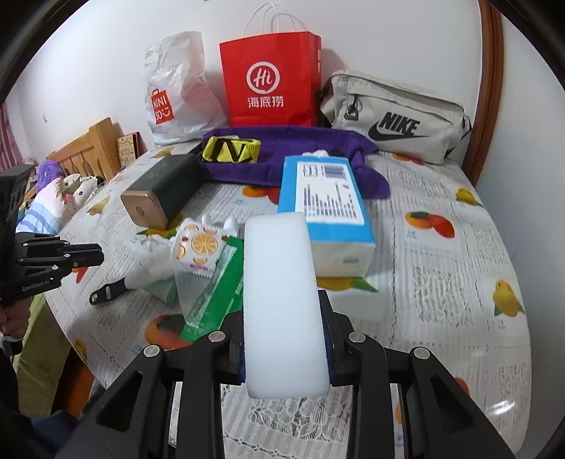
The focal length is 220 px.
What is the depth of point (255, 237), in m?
0.103
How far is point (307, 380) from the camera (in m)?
0.066
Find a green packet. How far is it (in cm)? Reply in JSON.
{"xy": [220, 298], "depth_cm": 18.6}
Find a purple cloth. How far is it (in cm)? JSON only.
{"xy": [279, 141], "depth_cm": 46.3}
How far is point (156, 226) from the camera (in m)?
0.277
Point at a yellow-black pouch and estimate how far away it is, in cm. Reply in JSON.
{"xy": [220, 149], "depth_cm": 37.8}
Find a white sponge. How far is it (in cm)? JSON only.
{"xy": [283, 329], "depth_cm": 7.9}
